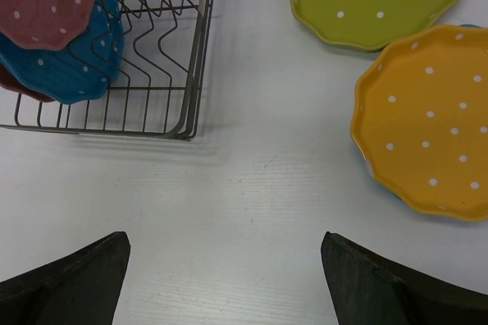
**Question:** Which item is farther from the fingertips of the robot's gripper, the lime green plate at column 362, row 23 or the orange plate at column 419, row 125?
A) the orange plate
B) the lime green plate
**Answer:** B) the lime green plate

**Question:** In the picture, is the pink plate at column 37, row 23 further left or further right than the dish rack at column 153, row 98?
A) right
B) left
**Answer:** B) left

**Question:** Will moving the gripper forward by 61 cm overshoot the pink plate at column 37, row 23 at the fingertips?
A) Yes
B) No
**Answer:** A) Yes

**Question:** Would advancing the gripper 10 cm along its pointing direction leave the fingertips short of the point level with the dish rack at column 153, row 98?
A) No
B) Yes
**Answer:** B) Yes

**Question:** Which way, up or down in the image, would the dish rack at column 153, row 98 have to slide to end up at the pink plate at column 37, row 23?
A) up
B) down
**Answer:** A) up

